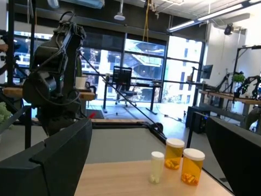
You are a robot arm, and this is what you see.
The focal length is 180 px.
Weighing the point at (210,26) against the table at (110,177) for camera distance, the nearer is the table at (110,177).
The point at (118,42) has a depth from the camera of 423cm.
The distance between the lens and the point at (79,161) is 9cm.
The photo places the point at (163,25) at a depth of 437cm.
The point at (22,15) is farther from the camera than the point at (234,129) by 317cm.
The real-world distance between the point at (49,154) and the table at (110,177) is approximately 38cm.
